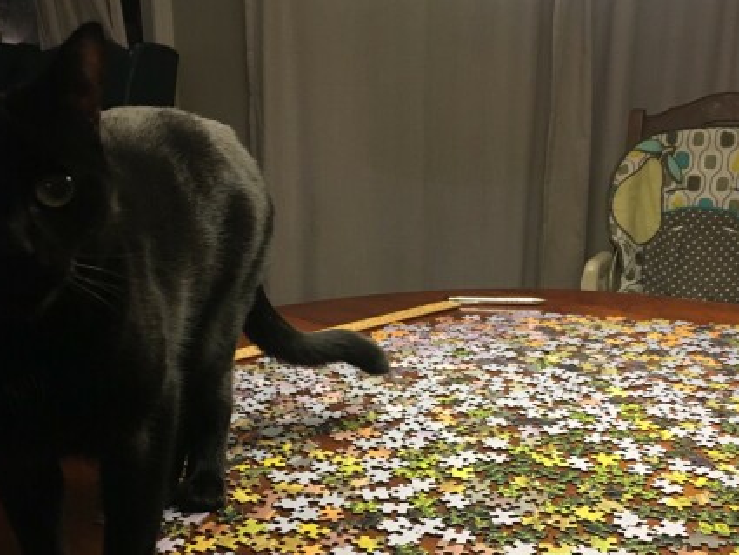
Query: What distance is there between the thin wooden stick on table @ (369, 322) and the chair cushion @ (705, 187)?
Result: 0.67 meters
